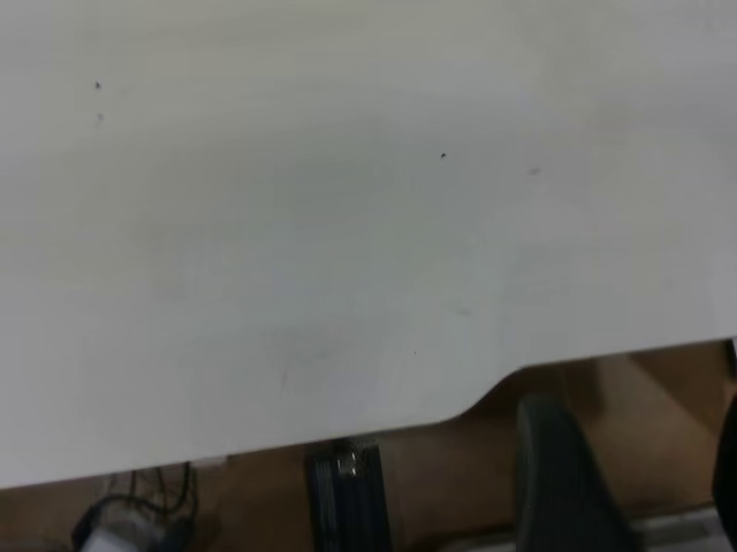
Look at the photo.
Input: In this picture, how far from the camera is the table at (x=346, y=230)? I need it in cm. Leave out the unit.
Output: 41.6
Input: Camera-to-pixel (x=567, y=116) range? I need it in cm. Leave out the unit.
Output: 43.9
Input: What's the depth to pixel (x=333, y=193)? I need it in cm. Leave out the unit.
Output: 42.1
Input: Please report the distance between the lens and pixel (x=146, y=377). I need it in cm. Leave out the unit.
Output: 39.3
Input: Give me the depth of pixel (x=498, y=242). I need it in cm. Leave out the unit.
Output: 42.1
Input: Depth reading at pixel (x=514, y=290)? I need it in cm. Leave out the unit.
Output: 41.5
